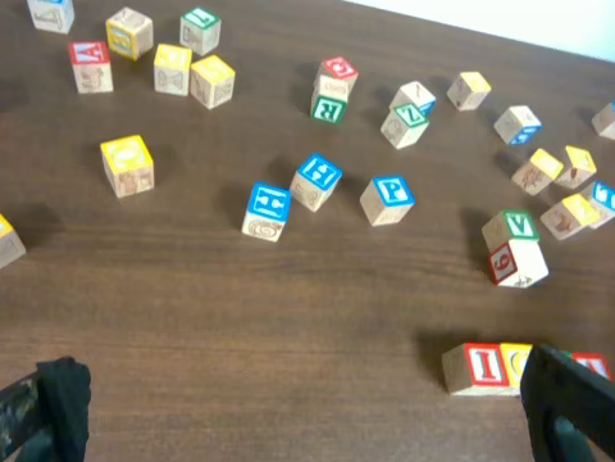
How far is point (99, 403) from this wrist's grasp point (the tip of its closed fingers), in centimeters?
20.3

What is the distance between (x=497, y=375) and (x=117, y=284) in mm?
272

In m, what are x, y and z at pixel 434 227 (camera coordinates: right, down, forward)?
(0.118, -0.003, 0.393)

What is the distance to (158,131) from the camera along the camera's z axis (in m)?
0.365

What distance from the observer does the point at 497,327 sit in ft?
1.152

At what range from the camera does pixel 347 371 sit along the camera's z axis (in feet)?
0.973

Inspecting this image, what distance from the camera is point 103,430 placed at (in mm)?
237

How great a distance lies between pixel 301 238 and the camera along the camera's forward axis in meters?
0.346

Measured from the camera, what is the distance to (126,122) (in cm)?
36.1

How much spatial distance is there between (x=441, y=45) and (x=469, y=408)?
0.475 metres

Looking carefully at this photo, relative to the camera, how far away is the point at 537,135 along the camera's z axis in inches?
20.60

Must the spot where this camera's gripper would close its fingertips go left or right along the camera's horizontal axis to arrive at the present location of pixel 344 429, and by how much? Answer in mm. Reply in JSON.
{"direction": "right", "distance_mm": 28}

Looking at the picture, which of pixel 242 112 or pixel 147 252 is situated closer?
pixel 147 252

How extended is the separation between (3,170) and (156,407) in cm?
21.4

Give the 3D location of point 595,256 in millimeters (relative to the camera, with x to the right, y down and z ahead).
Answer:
(293, 26, 432)

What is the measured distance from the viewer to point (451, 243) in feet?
1.275

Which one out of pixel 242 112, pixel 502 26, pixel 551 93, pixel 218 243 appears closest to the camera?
pixel 218 243

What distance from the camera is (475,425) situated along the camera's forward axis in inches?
11.87

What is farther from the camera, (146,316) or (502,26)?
(502,26)

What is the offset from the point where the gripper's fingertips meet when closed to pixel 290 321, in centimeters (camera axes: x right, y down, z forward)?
(-0.8, 3.2, 21.0)

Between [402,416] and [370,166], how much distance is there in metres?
0.228

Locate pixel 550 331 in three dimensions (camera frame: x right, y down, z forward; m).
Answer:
(0.210, 0.087, 0.365)

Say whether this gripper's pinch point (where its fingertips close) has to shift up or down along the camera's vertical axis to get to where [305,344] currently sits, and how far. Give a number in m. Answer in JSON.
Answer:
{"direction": "down", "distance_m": 0.048}

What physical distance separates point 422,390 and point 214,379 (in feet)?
0.490

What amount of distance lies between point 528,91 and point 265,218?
1.509 ft

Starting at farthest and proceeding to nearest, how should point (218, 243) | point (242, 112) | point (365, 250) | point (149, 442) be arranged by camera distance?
point (242, 112) → point (365, 250) → point (218, 243) → point (149, 442)

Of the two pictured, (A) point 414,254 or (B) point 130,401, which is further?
(A) point 414,254
